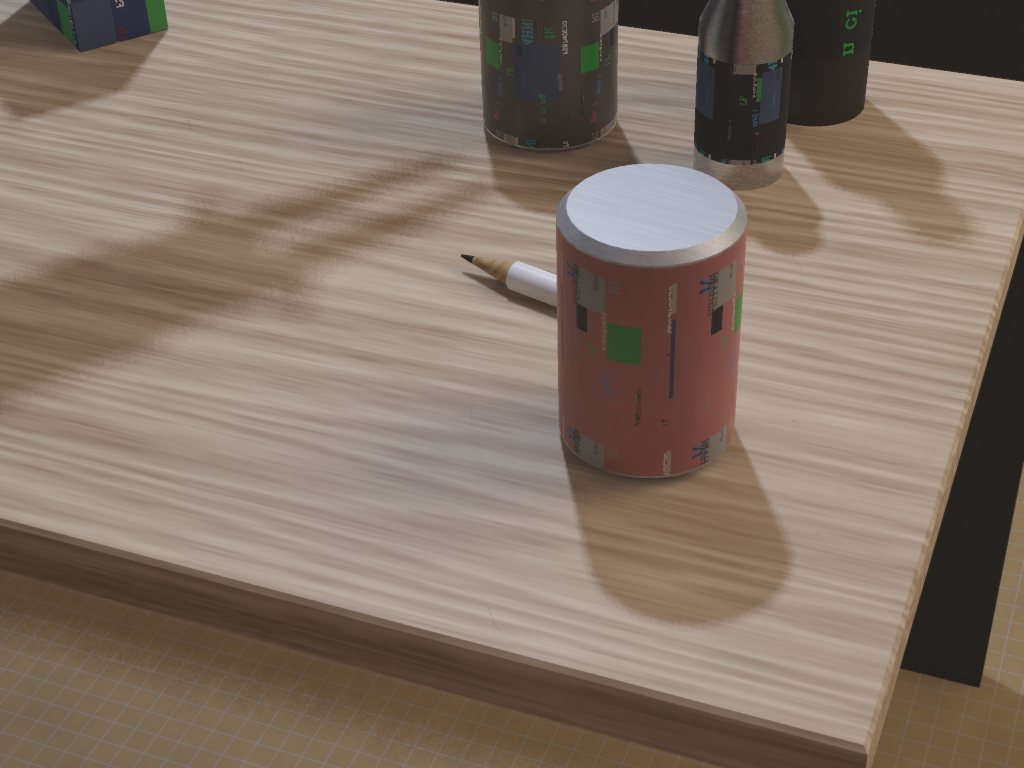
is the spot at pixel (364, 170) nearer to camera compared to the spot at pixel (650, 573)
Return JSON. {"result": false}
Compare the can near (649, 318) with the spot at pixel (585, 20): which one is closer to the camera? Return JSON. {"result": "can near (649, 318)"}
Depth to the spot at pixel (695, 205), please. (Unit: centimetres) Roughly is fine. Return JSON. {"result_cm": 66}
